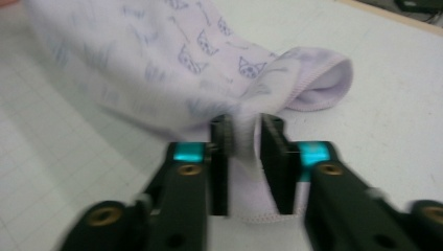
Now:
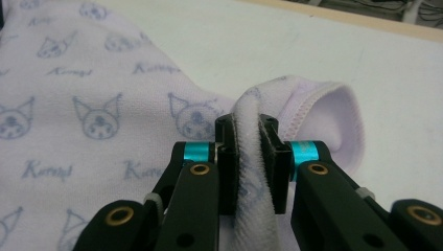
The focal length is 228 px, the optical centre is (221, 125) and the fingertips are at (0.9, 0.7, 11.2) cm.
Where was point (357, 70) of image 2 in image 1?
[361, 41]
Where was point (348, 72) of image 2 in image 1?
[354, 42]
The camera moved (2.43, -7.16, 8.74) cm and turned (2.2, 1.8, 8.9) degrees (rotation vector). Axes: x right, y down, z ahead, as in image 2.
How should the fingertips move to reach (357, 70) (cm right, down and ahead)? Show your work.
Match in image 1: (361, 41)
Lens distortion: small
Without the rotation = (361, 41) rotated by (-2.2, -1.8, -8.9) degrees = (336, 33)
Parallax in y = 33 - 70 = -37 px
Pixels from centre = 33 - 125 = -92 px
Depth = (focal length * move down - pixels from centre * move ahead) / parallax = (228 * (-7.16) - (-92) * 8.74) / (-37) = (-1632.48 - (-804.08)) / (-37) = -828.4 / (-37) = 22.4 cm
Right of the camera ≈ 13.6 cm
Down from the camera ≈ -5.4 cm
Offset = (right, down, depth) - fingertips = (13.6, -5.4, 22.4) - (0.9, 0.7, 11.2) = (12.7, -6.1, 11.2) cm
Between the fingers? no
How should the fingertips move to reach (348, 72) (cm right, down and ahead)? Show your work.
Match in image 1: (354, 42)
Lens distortion: small
Without the rotation = (354, 42) rotated by (-2.2, -1.8, -8.9) degrees = (330, 35)
Parallax in y = 35 - 72 = -37 px
Pixels from centre = 35 - 125 = -90 px
Depth = (focal length * move down - pixels from centre * move ahead) / parallax = (228 * (-7.16) - (-90) * 8.74) / (-37) = (-1632.48 - (-786.6)) / (-37) = -845.88 / (-37) = 22.9 cm
Right of the camera = (x - centre x) * depth / focal length = (348 - 221) * 22.9 / 228 = 12.8 cm
Down from the camera = (y - centre y) * depth / focal length = (72 - 125) * 22.9 / 228 = -5.3 cm
Offset = (right, down, depth) - fingertips = (12.8, -5.3, 22.9) - (0.9, 0.7, 11.2) = (11.9, -6.0, 11.7) cm
Between the fingers? no
